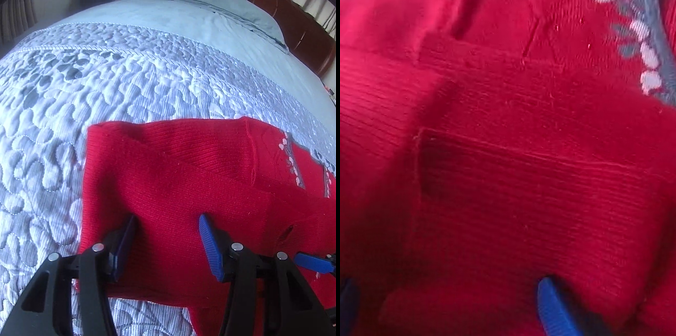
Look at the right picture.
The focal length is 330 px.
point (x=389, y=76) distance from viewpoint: 10.9 cm
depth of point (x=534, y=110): 10.9 cm
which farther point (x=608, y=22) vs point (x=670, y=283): point (x=608, y=22)
